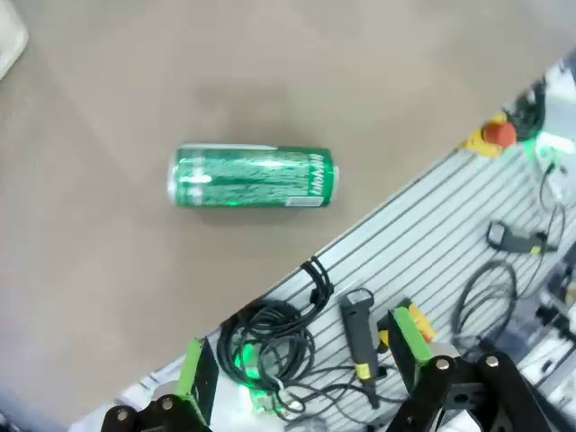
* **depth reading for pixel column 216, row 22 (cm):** 23.4
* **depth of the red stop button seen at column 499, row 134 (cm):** 36.6
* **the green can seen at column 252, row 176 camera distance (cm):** 24.0
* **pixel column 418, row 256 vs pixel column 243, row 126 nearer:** pixel column 243, row 126
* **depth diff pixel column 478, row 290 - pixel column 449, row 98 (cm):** 25.2
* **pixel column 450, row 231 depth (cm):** 50.2
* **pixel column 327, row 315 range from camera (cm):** 49.4
